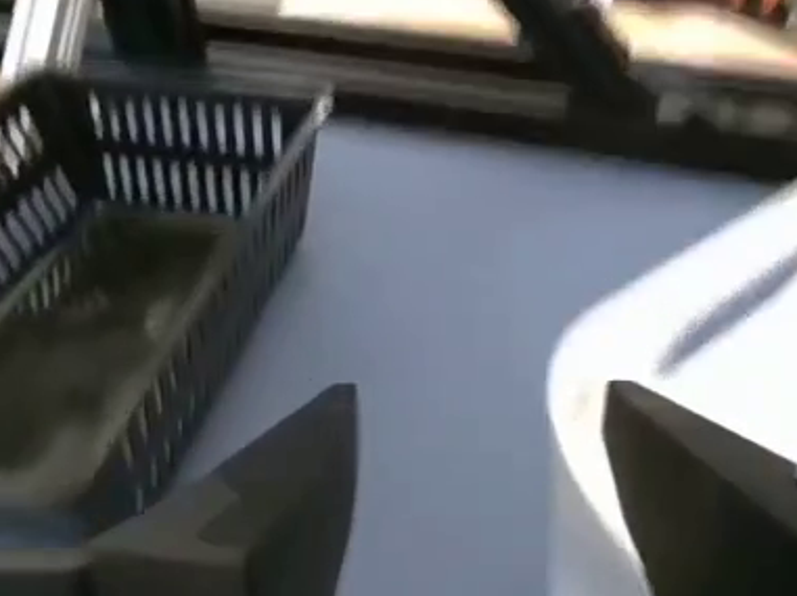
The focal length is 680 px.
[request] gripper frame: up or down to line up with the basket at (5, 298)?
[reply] down
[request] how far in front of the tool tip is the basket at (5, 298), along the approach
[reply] 11.9 centimeters
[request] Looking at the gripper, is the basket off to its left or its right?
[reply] left
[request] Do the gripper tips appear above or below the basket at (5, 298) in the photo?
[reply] below
